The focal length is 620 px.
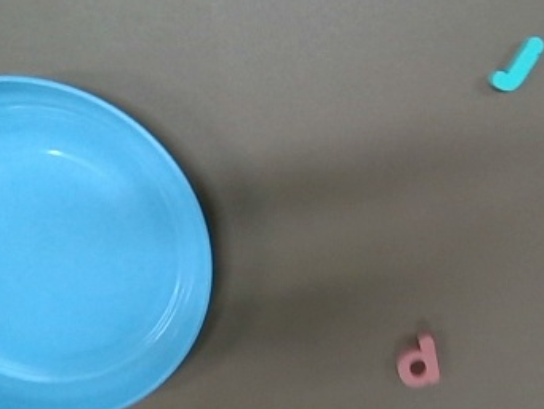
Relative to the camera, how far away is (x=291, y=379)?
14.77 inches

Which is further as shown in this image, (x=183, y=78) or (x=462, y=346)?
(x=462, y=346)

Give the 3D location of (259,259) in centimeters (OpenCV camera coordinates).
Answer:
(-0.7, 3.2, 35.8)

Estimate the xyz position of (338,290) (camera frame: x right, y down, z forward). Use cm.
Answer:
(4.0, 5.2, 36.2)

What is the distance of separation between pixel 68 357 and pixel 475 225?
25.2cm

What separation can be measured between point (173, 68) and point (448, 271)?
0.194 meters

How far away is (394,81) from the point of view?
33.6 cm

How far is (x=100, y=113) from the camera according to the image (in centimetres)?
32.3

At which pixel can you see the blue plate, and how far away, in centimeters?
[26, 249], 35.3 centimeters

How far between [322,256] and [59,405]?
0.585 feet

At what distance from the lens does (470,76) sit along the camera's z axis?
335 millimetres

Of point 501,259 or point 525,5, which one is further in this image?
point 501,259

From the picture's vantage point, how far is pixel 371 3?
328 millimetres

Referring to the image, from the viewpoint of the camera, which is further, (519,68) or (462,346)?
(462,346)

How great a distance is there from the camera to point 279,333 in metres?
0.368

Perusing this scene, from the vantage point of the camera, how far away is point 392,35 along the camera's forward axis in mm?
331

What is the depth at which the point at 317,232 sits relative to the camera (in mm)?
355

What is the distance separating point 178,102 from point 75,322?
14.2cm
